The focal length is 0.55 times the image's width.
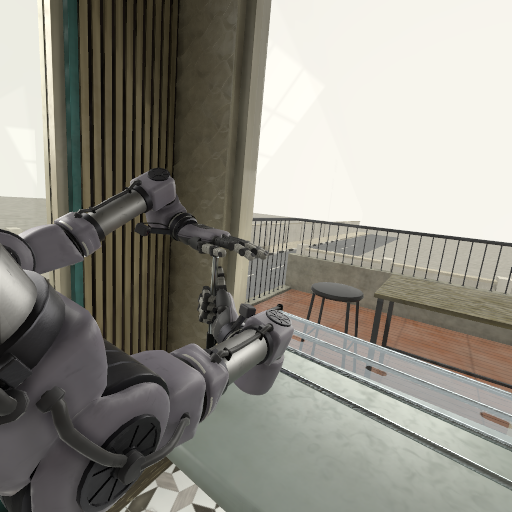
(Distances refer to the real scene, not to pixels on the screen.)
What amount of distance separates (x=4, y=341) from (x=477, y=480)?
73.8 cm

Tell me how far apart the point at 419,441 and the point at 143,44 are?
1497 millimetres

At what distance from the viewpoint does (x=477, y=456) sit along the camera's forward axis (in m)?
0.574

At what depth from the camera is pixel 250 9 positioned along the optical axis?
113.0 cm

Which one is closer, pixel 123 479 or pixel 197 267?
pixel 123 479

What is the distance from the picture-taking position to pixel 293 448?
1.814 feet

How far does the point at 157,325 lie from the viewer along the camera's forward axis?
1.468 meters

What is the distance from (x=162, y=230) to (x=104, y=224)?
0.392ft

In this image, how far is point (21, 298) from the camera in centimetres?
12.4

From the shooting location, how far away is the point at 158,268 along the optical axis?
55.53 inches

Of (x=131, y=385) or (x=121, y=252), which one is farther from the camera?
(x=121, y=252)

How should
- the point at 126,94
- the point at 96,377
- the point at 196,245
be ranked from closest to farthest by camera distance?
the point at 96,377 < the point at 196,245 < the point at 126,94

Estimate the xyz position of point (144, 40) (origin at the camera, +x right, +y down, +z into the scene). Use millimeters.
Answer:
(-445, -861, 1164)

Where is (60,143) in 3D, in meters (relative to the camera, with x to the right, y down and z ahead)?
(-0.676, -0.389, 1.007)

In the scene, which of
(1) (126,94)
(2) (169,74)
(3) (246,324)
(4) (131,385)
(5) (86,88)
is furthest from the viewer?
(2) (169,74)

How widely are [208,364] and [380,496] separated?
0.421m

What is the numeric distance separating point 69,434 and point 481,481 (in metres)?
0.700

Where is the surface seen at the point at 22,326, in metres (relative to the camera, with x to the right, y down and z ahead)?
(-0.098, 0.030, 0.122)

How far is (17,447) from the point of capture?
0.125 meters

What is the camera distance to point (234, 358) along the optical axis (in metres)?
0.339

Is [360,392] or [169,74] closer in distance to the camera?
[360,392]

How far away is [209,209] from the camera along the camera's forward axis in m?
1.285

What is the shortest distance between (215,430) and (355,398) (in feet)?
1.158
